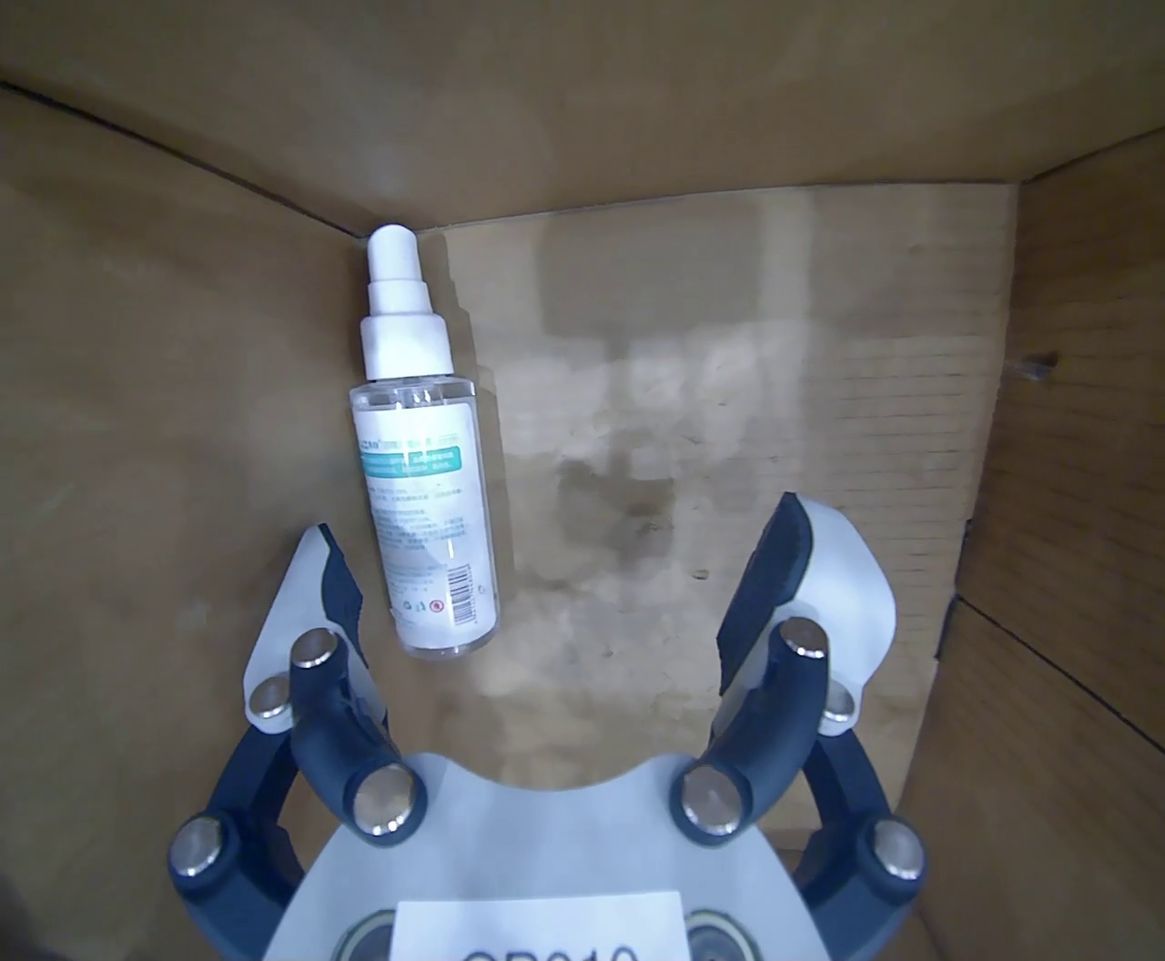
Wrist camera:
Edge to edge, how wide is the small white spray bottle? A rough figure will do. 39 mm
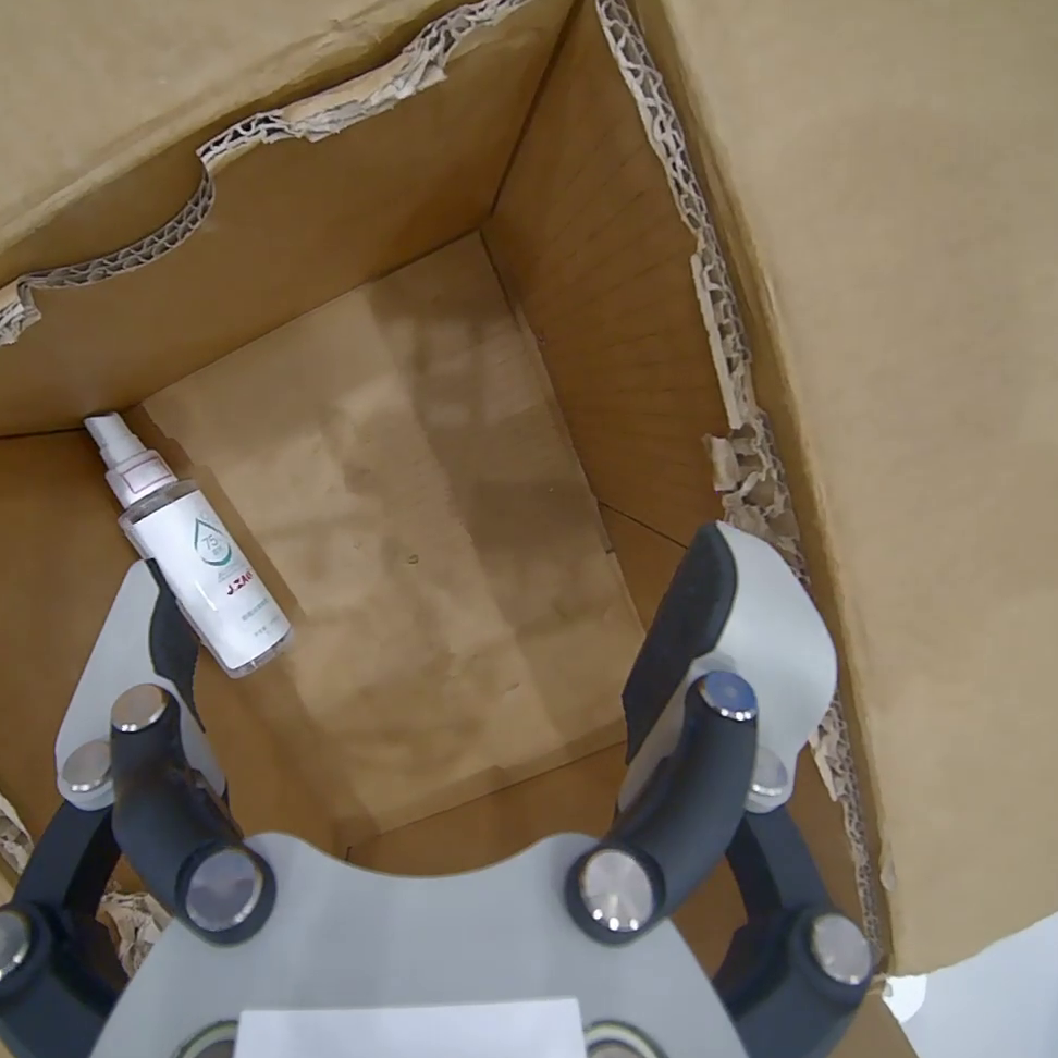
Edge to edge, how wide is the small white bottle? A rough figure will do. 34 mm
